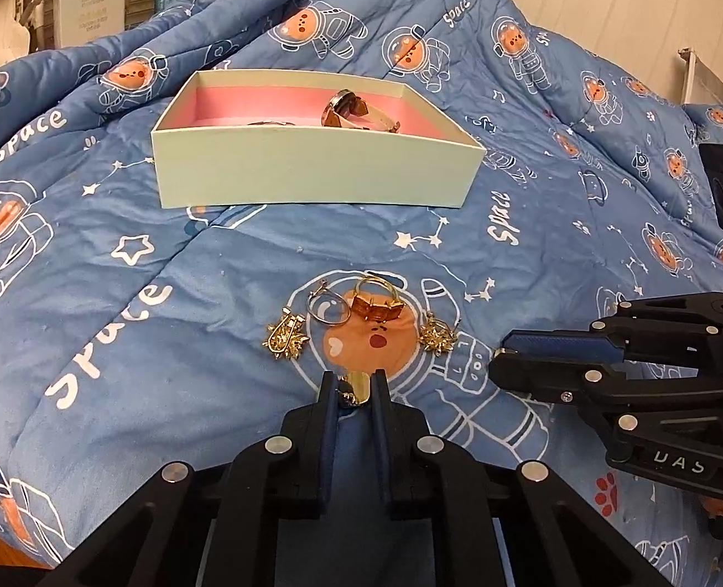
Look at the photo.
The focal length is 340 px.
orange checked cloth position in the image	not in this picture
quilt pixel	[80, 275]
starburst earring (x, y)	[284, 341]
